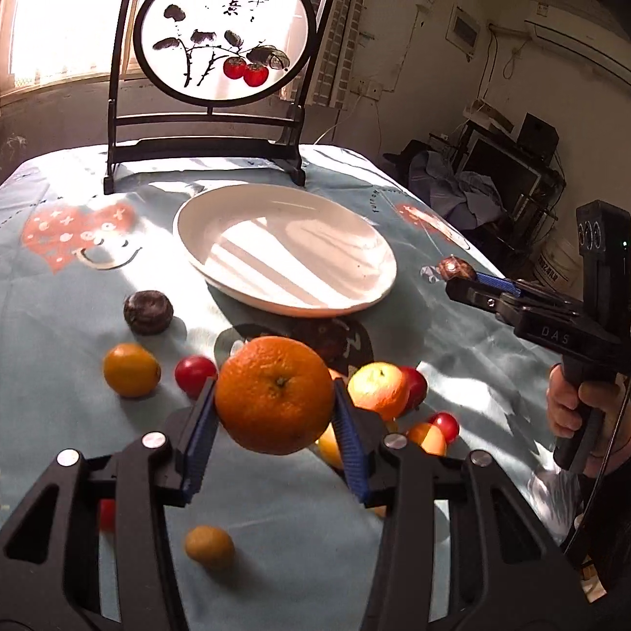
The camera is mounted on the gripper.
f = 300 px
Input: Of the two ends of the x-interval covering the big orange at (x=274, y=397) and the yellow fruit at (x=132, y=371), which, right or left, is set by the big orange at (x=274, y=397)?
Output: right
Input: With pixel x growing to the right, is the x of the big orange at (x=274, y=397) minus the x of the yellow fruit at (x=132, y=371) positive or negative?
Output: positive
